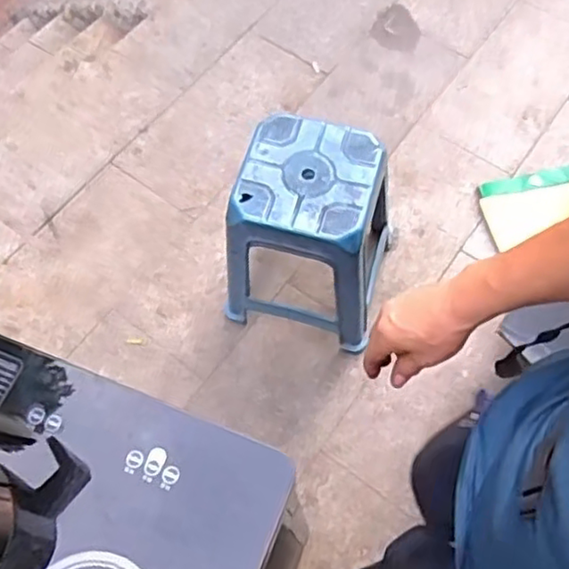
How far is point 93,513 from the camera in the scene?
0.65 meters

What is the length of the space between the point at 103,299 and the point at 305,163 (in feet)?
2.27

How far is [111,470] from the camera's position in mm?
672

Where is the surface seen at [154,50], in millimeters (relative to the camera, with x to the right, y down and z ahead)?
(-396, -716, 1977)

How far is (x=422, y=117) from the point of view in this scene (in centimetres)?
183.4

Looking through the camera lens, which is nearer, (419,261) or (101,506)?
(101,506)

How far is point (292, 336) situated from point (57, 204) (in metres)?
0.75

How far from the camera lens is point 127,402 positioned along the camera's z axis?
69.9cm

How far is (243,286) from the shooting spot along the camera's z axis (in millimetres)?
1429

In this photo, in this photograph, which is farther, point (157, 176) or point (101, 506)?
point (157, 176)

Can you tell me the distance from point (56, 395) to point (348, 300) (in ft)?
2.59

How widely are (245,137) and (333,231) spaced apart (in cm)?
79.9

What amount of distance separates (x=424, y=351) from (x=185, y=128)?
138.2 cm

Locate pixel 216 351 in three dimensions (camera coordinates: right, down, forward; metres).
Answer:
(-0.159, 0.155, 1.563)

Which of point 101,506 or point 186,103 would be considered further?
point 186,103

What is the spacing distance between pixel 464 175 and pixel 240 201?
788mm

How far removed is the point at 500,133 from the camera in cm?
180.5

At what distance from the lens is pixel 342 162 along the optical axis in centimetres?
123.4

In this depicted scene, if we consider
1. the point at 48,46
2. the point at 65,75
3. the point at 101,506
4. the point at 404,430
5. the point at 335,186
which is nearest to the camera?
the point at 101,506

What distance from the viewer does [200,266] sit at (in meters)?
1.69

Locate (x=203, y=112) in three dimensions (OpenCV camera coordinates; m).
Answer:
(-0.234, -0.500, 1.886)

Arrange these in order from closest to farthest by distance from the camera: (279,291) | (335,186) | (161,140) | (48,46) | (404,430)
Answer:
(335,186)
(404,430)
(279,291)
(161,140)
(48,46)

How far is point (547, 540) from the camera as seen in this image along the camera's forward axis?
0.41 m
